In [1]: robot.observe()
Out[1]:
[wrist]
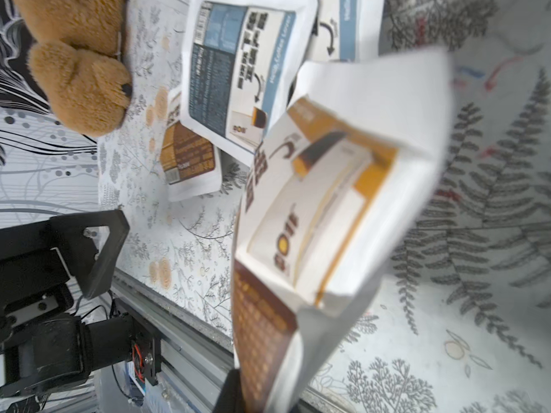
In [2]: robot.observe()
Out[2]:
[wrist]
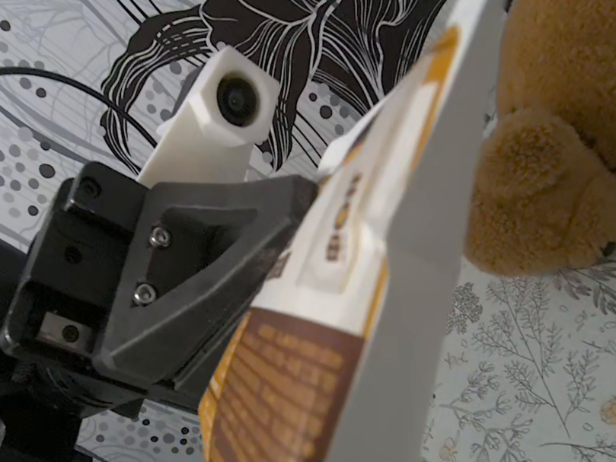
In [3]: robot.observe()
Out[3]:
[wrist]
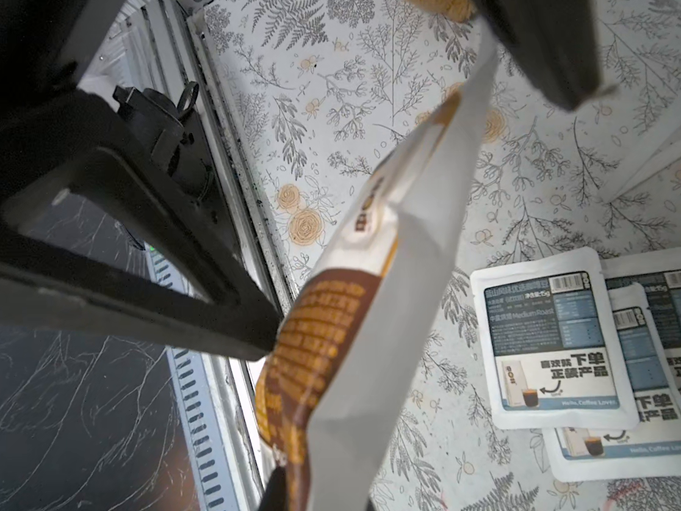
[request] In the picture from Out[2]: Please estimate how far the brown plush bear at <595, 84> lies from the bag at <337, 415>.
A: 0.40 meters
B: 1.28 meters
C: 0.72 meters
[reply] A
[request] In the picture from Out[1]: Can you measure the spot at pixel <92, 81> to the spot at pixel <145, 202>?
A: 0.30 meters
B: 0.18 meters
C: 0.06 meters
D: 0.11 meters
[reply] B
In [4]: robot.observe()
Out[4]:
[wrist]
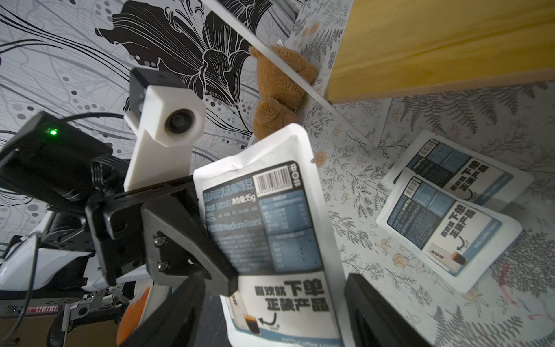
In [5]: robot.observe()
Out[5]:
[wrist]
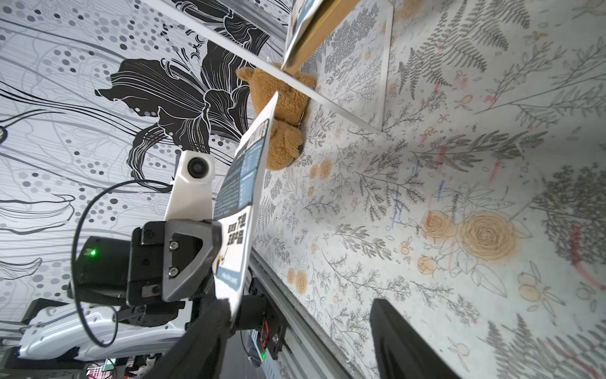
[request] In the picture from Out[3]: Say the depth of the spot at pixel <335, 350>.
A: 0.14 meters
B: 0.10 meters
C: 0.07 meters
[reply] C
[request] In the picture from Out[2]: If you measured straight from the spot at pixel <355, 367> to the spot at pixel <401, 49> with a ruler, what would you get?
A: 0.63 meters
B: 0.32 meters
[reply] A
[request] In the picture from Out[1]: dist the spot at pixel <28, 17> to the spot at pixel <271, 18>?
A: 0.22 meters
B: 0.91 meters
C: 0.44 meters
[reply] C
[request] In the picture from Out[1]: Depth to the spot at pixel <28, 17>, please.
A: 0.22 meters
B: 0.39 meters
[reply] B
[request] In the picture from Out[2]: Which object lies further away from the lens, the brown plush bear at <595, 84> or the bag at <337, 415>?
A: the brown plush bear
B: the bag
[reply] A
